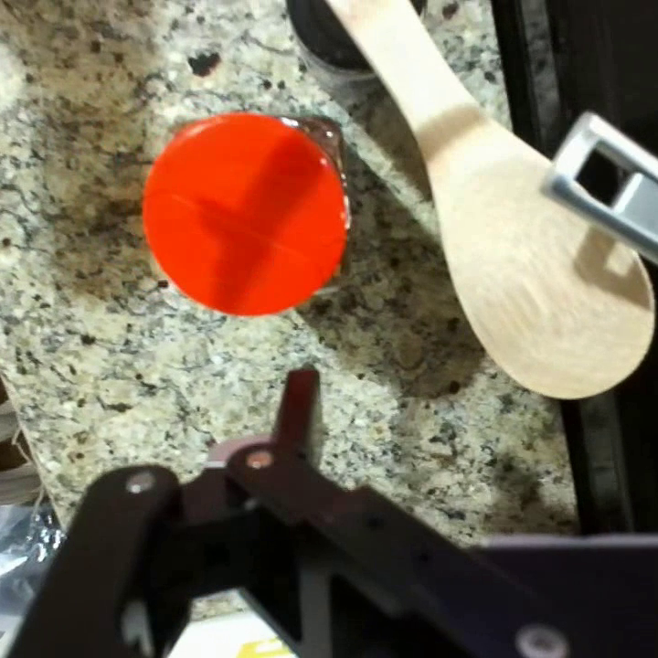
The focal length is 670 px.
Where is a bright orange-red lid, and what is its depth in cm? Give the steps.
Location: (244, 211)
Edge pixels: (143, 214), (344, 214)
Apparent size = 344 − 143 = 201 px
Physical size ≈ 5.5 cm
Depth = focal length × physical size / apparent size = 670 × 5.5 / 201 = 18.3 cm
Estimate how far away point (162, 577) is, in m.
0.103
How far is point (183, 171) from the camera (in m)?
0.179
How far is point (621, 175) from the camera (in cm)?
17.2
